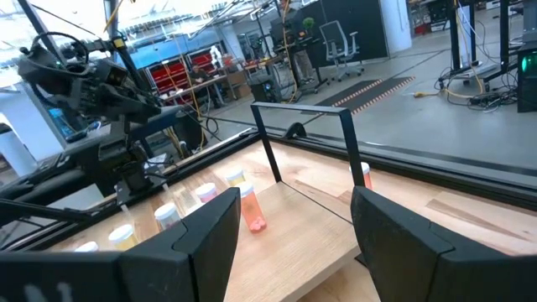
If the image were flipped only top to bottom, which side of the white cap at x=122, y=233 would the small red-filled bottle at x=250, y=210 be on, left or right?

right

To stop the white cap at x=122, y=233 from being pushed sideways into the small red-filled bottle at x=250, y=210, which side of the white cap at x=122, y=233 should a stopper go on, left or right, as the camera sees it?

right

